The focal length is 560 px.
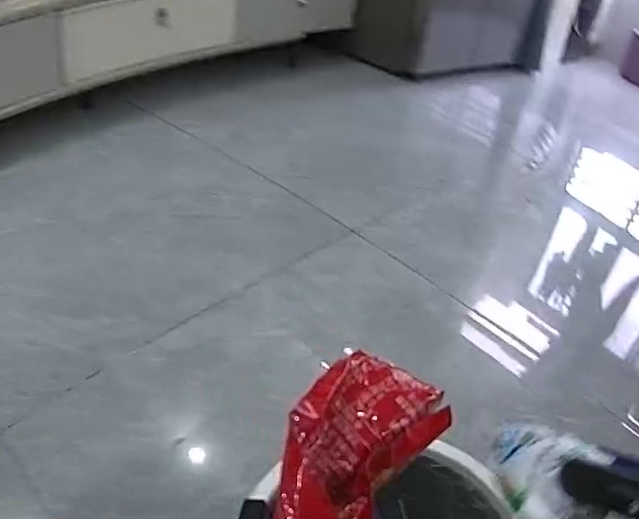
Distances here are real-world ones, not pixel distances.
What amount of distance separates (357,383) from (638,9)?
163.67 inches

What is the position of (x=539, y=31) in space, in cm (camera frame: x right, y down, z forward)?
(108.3, -120.5, 248.3)

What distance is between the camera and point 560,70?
2.92 meters

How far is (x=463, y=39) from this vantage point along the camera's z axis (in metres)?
2.15

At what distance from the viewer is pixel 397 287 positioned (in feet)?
3.51

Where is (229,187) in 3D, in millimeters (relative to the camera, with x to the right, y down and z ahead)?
(-212, -174, 1294)

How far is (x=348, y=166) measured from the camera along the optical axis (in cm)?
144.7

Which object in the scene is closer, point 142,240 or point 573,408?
point 573,408

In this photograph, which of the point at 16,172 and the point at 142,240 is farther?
the point at 16,172

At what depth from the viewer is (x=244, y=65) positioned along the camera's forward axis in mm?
2032

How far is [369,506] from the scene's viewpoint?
0.10 meters

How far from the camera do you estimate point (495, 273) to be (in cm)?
115.5

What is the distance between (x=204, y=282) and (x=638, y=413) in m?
0.85

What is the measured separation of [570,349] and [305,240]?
1.908ft

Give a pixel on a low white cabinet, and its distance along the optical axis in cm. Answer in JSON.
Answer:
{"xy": [78, 36], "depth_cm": 135.8}

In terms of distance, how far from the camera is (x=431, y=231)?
1.25 m

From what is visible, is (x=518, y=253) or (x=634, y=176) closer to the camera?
(x=518, y=253)

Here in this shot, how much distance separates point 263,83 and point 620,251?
1283 mm
